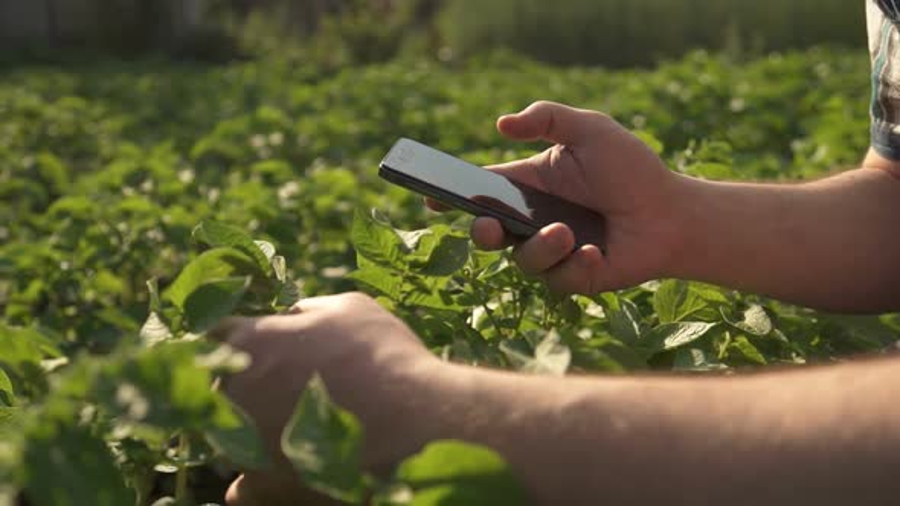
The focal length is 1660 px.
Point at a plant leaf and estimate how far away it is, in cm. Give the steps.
Position in the image: (325, 444)
Edge pixels: (307, 384), (350, 502)
Span in the image = √((350 − 307)² + (502 − 384)²) = 126 px
Real span ≈ 5.7 cm
Depth = focal length × real span / span in the image = 1660 × 5.7 / 126 = 75.1 cm
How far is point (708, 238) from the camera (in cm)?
112.0
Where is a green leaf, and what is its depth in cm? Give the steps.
Position in the image: (209, 272)
Edge pixels: (165, 293), (246, 255)
Span in the image = √((246 − 165)² + (293 − 255)²) = 89 px
Real span ≈ 4.7 cm
Depth = focal length × real span / span in the image = 1660 × 4.7 / 89 = 87.7 cm
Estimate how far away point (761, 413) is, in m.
0.776
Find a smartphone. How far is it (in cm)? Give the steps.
Position in the image: (487, 192)
Edge pixels: (385, 157), (604, 233)
Span in the image = √((604 − 385)² + (233 − 157)²) = 232 px
Real span ≈ 14.6 cm
Depth = focal length × real span / span in the image = 1660 × 14.6 / 232 = 104.5 cm
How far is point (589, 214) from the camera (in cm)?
111.0
